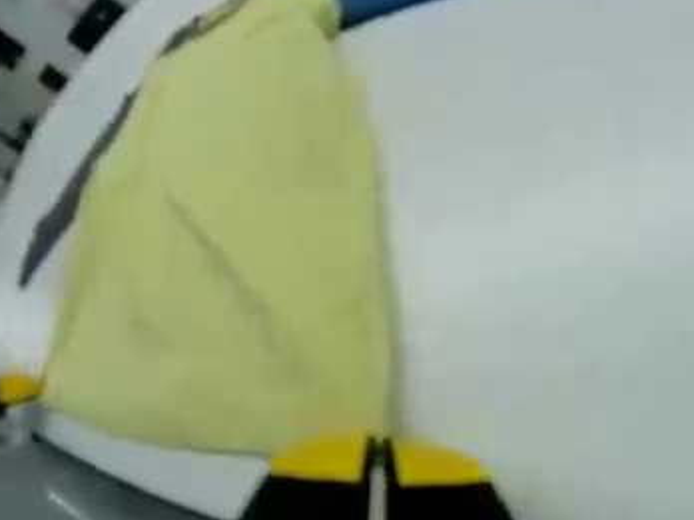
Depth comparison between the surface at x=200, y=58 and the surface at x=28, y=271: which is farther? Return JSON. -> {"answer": "surface at x=28, y=271"}
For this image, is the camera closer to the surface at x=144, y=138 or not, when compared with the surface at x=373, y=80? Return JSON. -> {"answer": false}
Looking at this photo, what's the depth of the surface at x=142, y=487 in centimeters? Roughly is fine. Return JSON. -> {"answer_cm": 19}
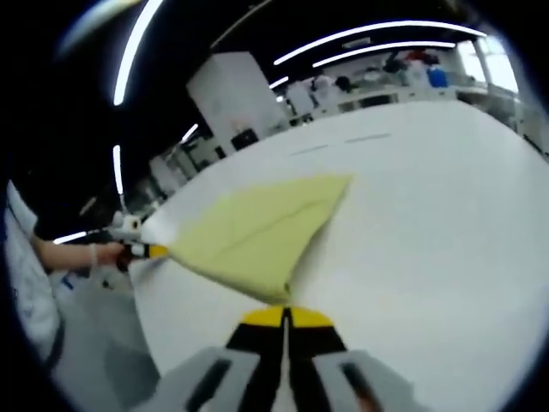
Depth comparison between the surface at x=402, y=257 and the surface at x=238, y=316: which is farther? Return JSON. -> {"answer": "surface at x=238, y=316"}
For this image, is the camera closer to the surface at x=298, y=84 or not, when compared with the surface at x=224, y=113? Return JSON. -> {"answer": true}
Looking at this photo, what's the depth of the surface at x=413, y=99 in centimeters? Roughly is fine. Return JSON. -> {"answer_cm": 129}
